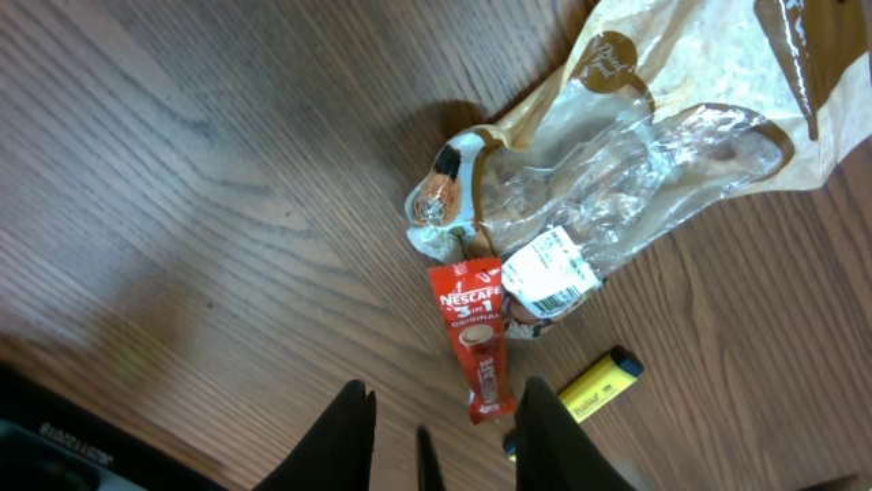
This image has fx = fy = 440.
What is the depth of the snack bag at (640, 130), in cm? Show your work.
Actual span ≈ 9.5 cm
Endpoints: (584, 25), (686, 217)
Apparent span = √((686 − 584)² + (217 − 25)²) = 217 px
Depth = focal length × actual span ÷ apparent span = 440 × 9.5 ÷ 217 = 19.3 cm
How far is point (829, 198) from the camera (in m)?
0.241
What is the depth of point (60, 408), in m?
0.265
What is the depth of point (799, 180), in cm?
21.0
